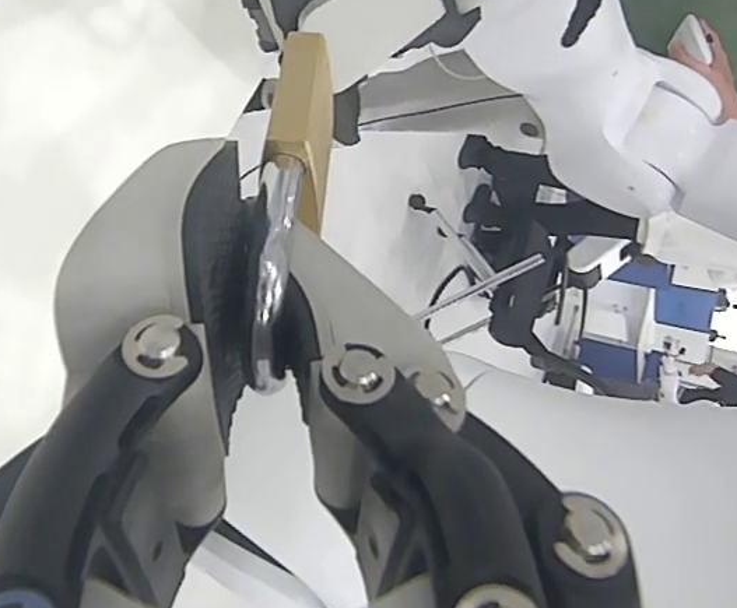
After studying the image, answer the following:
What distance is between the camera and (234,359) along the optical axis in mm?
110

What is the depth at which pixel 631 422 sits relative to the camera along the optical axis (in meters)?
0.441

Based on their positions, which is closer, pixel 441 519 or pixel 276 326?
pixel 441 519

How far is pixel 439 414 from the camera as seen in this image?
92 mm

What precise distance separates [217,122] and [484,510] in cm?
42.5

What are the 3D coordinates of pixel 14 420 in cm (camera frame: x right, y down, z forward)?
(-19.9, 6.8, 36.8)

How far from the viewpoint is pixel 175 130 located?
16.58 inches

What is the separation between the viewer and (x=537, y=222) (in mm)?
2567

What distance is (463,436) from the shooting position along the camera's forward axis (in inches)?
3.64

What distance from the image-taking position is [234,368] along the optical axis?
0.361 ft

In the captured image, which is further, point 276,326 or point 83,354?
point 276,326

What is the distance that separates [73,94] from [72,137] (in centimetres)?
2.4

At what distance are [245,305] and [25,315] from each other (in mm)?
294

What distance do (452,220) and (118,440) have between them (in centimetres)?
274.9

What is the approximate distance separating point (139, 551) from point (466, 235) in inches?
110.00

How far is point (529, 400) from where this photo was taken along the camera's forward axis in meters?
0.481

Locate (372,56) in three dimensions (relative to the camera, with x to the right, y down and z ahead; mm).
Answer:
(2, -61, 161)

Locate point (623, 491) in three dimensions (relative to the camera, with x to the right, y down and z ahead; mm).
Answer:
(134, 98, 404)

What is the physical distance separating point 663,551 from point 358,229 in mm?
1890

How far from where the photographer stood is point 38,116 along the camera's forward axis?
0.320 m

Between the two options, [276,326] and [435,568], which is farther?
[276,326]
